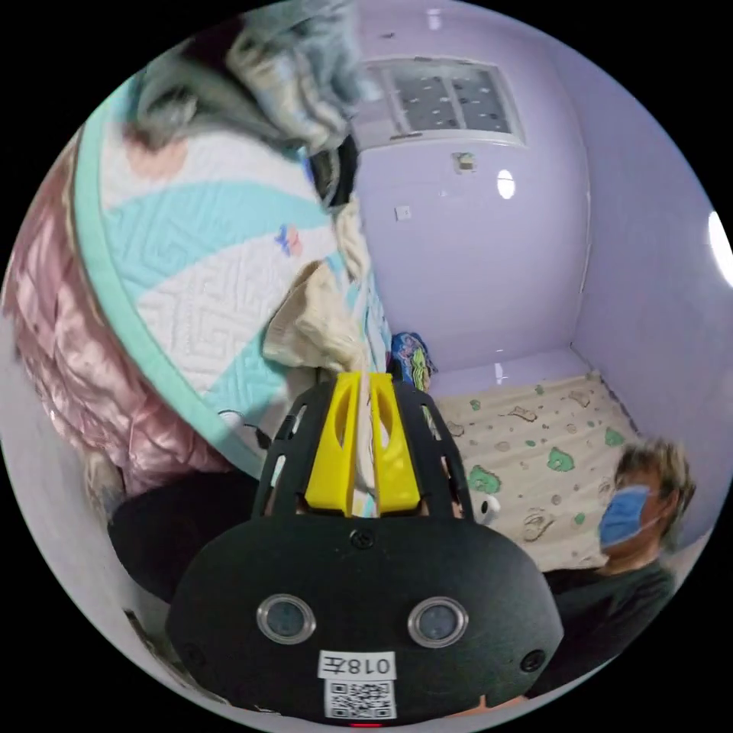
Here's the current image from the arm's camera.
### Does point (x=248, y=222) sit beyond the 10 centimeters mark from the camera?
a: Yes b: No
a

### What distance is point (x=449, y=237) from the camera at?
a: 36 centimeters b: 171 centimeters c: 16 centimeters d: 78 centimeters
b

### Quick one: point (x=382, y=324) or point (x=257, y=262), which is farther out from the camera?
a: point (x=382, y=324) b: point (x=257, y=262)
a

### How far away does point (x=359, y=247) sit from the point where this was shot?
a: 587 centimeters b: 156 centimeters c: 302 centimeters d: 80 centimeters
d

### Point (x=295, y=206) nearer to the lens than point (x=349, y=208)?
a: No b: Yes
b

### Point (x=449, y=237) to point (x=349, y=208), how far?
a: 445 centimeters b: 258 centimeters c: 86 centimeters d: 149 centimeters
d

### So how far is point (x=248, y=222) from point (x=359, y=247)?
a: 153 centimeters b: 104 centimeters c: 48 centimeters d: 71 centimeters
d

